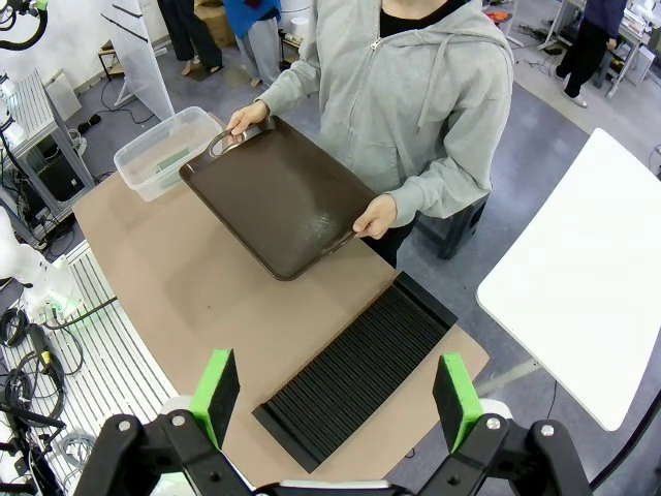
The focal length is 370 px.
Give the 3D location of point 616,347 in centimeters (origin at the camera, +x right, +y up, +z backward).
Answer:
(82.6, -26.7, -83.4)

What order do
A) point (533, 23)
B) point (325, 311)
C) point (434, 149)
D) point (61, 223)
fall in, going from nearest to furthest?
point (434, 149) → point (325, 311) → point (61, 223) → point (533, 23)

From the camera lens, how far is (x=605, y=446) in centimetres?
142.7

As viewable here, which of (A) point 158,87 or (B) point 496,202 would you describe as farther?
(B) point 496,202

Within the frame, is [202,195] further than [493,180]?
No

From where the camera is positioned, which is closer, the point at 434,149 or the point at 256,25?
the point at 434,149

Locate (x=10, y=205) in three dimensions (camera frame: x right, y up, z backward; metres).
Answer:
(-1.916, 0.302, -1.622)

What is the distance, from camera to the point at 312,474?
69.6 centimetres

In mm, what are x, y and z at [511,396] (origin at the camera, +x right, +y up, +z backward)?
(891, -694, -1604)

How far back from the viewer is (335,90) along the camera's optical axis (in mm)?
787

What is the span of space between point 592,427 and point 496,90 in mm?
1857

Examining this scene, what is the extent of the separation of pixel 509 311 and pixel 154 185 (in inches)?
40.53

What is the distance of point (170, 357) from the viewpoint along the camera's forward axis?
0.82 m

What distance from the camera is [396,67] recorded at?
655 millimetres

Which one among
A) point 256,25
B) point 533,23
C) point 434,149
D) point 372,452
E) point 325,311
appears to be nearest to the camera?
point 372,452

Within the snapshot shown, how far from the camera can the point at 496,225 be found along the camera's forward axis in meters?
2.11

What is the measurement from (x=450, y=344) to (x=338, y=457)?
0.37 meters

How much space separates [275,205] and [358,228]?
8.01 inches

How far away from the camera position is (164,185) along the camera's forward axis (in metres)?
1.00

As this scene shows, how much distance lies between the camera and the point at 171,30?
2370mm

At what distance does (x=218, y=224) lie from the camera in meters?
1.00

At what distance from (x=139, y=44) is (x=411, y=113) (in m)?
1.91

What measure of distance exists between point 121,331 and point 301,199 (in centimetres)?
66.5
